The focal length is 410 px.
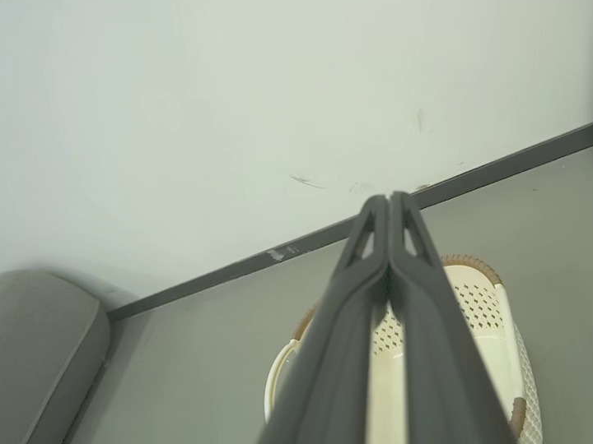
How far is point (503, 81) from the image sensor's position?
0.518m

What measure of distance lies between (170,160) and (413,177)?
0.442 m

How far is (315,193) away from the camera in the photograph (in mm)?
767

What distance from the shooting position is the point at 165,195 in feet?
2.807

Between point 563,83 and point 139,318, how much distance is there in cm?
113.0

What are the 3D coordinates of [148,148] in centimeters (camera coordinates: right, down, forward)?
(-25.9, -13.3, 76.7)

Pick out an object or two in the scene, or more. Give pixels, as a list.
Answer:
- basket [497,318]

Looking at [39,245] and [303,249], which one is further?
[39,245]

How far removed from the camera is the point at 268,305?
2.805 feet

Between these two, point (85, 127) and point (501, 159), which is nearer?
point (501, 159)

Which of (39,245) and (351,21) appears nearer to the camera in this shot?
(351,21)

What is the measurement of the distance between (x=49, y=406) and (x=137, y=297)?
36.2 cm

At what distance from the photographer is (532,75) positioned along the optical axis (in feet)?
1.641

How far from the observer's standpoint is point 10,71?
696mm

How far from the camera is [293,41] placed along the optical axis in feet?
1.803

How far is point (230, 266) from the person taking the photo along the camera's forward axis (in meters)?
1.004

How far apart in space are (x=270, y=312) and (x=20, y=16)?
626 millimetres

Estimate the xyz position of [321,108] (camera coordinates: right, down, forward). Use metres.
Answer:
(0.039, -0.176, 0.622)
